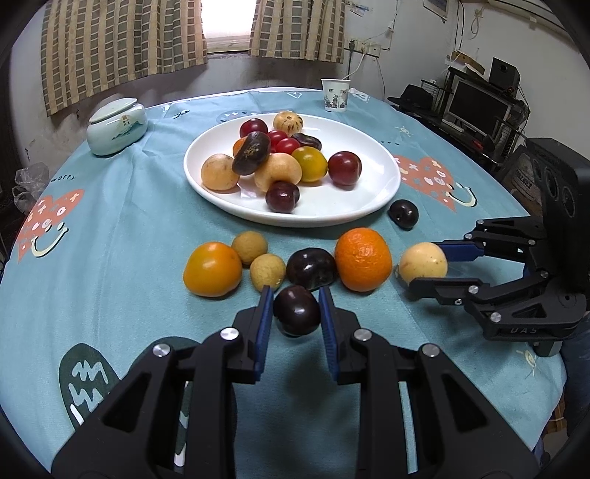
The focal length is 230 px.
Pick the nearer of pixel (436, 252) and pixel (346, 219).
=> Pixel (436, 252).
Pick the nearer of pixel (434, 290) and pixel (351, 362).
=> Pixel (351, 362).
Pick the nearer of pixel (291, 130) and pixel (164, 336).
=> Pixel (164, 336).
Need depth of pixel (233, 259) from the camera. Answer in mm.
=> 149 mm.
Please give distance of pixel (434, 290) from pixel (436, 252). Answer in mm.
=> 29 mm.
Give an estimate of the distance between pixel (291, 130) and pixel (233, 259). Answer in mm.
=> 238 mm.
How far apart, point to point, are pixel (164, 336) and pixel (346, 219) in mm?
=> 162 mm.
